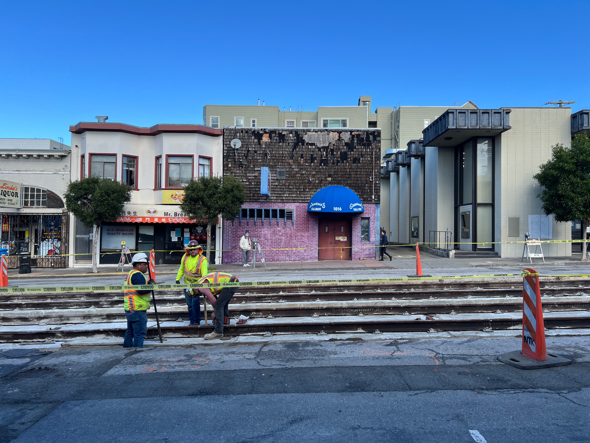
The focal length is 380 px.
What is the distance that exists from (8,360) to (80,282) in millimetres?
9278

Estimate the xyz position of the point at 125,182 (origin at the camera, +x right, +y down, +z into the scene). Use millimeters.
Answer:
(-9021, -2095, 20422)

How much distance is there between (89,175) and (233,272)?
935 centimetres

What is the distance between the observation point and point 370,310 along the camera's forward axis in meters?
8.99

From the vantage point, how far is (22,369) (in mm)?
5891

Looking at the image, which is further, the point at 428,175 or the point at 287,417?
the point at 428,175

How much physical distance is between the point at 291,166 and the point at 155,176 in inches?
291

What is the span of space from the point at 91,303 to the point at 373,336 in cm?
763

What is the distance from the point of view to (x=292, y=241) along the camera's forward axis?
21.1 m

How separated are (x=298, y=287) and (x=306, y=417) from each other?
25.1 ft

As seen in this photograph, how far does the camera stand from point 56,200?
822 inches

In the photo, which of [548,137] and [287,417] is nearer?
[287,417]

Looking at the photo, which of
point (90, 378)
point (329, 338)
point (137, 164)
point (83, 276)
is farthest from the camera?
point (137, 164)

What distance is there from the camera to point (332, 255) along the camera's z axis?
70.6 ft

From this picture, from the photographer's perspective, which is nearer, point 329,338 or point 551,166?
point 329,338

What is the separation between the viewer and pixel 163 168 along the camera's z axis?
20312mm

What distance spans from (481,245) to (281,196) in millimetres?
11810

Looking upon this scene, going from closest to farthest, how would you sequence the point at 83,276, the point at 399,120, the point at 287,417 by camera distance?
the point at 287,417 < the point at 83,276 < the point at 399,120

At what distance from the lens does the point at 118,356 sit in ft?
20.8

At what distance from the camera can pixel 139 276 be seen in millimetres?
6656

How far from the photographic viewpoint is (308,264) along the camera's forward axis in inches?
764

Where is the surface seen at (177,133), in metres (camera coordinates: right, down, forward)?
(-6.19, -4.64, 20.33)

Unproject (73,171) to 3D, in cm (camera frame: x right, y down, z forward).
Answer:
(-1205, -271, 2091)
